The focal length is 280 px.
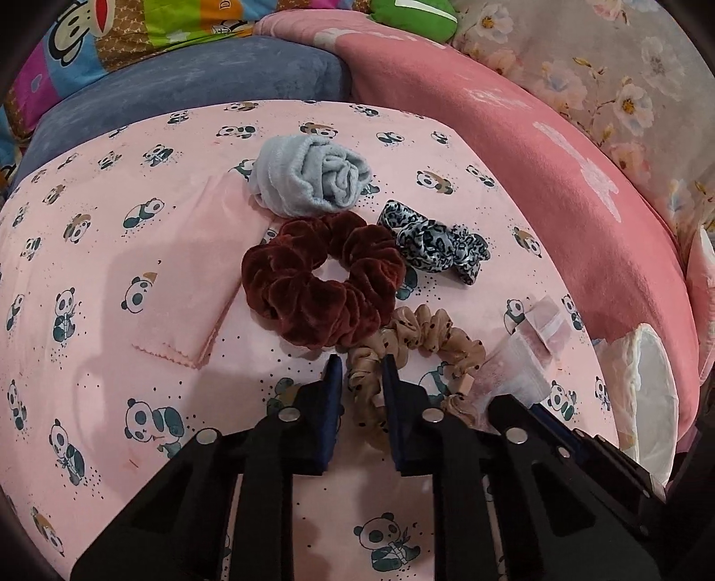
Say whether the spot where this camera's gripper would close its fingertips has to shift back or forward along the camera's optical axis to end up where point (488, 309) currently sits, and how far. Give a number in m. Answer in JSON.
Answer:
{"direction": "forward", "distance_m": 0.036}

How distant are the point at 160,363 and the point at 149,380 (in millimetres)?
10

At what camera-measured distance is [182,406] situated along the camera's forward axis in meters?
0.097

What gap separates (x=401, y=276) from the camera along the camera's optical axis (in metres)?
0.135

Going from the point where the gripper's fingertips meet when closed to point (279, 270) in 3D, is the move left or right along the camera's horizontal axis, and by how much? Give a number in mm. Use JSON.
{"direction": "left", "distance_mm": 35}

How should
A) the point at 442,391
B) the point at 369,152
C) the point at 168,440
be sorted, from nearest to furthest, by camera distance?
the point at 168,440
the point at 442,391
the point at 369,152

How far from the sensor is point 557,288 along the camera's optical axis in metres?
0.200

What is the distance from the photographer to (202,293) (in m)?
0.123

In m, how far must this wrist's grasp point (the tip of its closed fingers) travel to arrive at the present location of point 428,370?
0.035

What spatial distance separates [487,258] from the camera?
0.189 meters

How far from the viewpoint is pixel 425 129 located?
0.279 meters

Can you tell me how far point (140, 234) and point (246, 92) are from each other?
39.1cm

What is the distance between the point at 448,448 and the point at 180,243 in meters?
0.163

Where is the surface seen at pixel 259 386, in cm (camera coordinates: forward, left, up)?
(11.2, 4.7, -4.2)

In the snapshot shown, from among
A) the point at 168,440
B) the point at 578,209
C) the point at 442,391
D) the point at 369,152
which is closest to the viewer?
the point at 168,440

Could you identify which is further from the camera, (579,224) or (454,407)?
(579,224)

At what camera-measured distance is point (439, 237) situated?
0.436ft

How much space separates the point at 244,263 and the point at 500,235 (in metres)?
0.196

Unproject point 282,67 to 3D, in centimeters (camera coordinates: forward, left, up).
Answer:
(37.4, 15.4, 42.6)

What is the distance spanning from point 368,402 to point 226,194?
0.152m

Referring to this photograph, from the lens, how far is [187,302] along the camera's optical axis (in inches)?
4.66

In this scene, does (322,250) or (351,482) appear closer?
(351,482)

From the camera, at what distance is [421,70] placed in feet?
1.148

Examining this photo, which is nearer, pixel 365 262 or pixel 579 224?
pixel 365 262

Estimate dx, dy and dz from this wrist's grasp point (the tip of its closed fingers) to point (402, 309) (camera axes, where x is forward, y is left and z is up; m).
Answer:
(0.012, -0.020, 0.026)

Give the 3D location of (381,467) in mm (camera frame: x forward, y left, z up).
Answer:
(107, -8, -79)

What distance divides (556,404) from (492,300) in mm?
89
